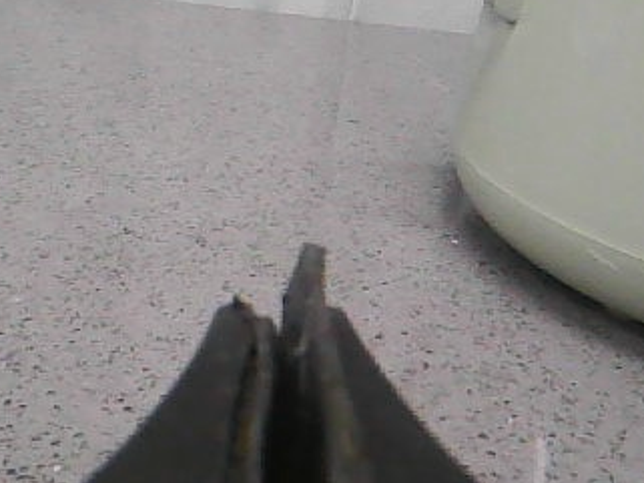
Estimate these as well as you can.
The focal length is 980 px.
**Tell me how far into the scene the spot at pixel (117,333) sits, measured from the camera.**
31.1 centimeters or so.

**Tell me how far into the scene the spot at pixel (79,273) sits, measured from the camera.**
34.2 centimeters or so.

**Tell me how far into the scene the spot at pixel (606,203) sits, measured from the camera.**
32.5 centimeters or so.

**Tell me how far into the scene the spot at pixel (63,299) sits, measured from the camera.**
32.6 centimeters or so.

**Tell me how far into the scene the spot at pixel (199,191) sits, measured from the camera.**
42.1 centimeters or so.

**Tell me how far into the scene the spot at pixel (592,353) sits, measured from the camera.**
33.6 centimeters or so.

